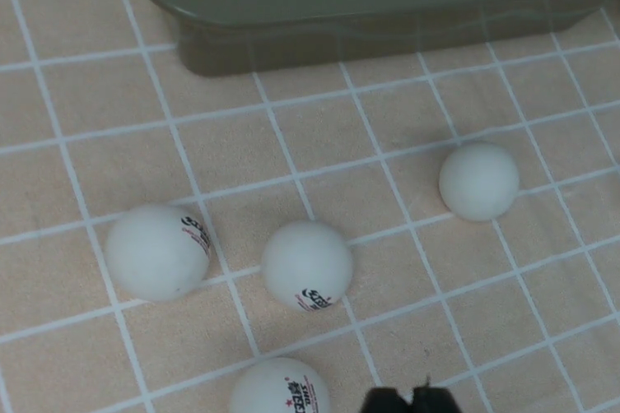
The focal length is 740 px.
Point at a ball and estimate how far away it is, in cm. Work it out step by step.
Position in the image: (156, 250)
Edge pixels: (104, 252), (209, 252)
Size in the image = 209 - 104 = 105 px
Real size ~ 4.0 cm
Distance from the camera = focal length * real size / size in the image = 740 * 4.0 / 105 = 28.2 cm
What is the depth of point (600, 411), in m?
0.381
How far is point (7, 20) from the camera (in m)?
0.341
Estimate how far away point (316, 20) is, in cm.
29.2
